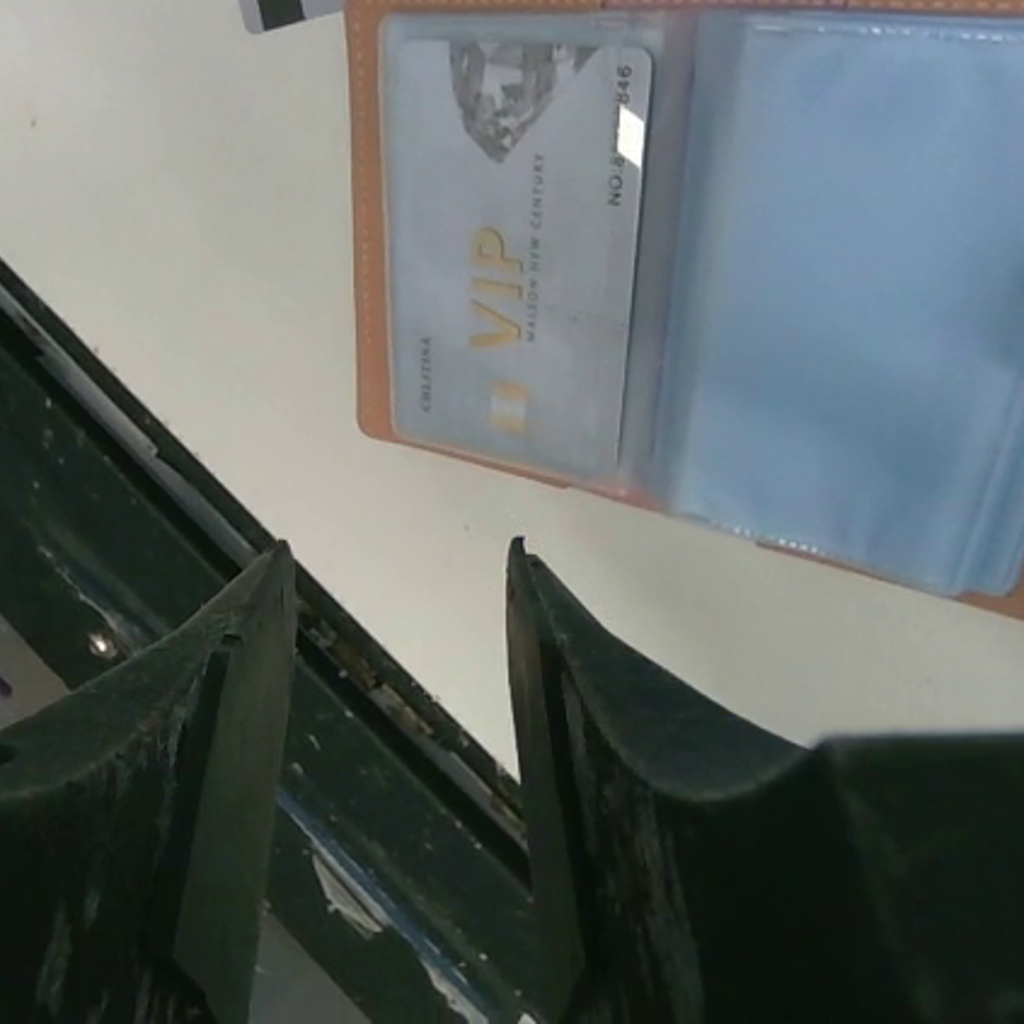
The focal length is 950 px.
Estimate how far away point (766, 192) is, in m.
0.165
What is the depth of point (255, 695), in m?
0.113
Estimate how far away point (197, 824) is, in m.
0.087
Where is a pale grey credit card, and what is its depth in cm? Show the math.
Location: (514, 134)
Edge pixels: (518, 39), (518, 463)
Apparent size = 463 - 39 = 424 px
Actual size ~ 8.8 cm
Distance = focal length * actual size / apparent size = 950 * 8.8 / 424 = 19.7 cm
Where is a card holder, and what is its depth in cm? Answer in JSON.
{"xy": [892, 182], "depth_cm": 15.4}
